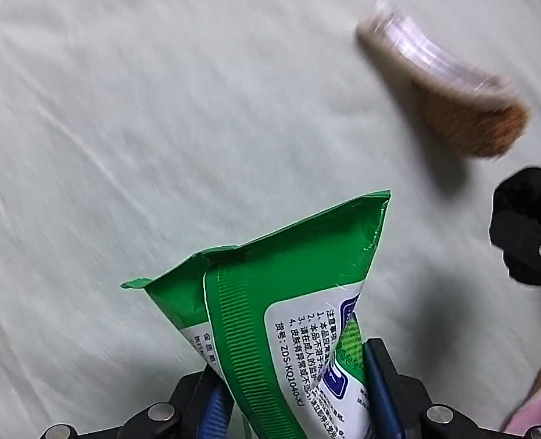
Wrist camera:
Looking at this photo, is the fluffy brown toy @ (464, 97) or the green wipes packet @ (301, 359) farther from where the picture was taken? the fluffy brown toy
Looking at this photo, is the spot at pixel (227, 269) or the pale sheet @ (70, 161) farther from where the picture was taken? the pale sheet @ (70, 161)
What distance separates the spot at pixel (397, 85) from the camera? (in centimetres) about 17.8 centimetres
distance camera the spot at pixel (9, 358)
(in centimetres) about 11.2 centimetres
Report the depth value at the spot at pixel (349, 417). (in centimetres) about 7.7 centimetres
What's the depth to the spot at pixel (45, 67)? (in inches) about 5.3 inches
